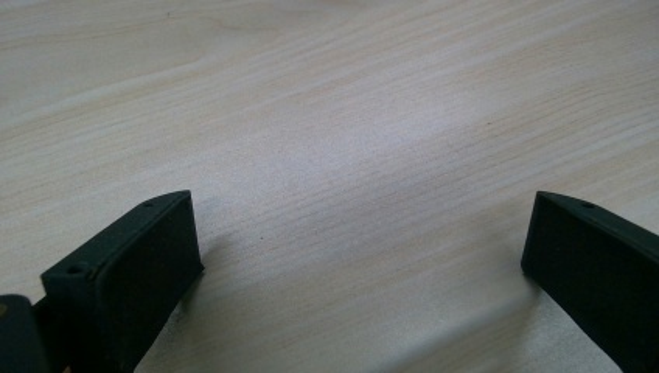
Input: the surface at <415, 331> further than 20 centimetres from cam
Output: No.
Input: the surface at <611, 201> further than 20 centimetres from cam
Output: No.
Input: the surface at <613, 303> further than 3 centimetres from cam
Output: Yes.
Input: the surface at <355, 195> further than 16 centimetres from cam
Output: No.
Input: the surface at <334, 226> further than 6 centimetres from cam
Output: Yes.
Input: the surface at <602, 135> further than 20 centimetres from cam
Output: No.
